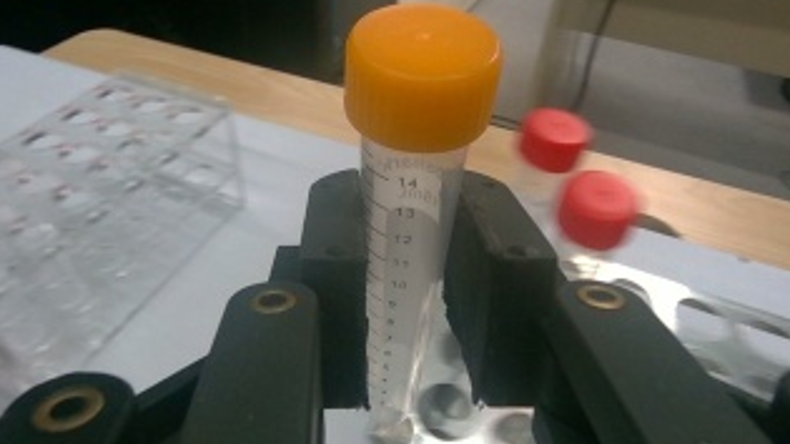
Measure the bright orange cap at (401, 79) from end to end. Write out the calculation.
True span: about 1.9 cm
Endpoints: (347, 79), (497, 79)
Span in pixels = 497 - 347 = 150 px
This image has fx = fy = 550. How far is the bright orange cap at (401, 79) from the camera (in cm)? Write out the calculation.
Distance from the camera = focal length * true span / span in pixels = 550 * 1.9 / 150 = 7.0 cm
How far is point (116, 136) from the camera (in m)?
0.268
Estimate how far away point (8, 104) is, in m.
0.414
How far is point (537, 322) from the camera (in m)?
0.078
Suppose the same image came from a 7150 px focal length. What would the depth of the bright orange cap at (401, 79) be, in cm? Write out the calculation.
Distance from the camera = focal length * true span / span in pixels = 7150 * 1.9 / 150 = 90.6 cm
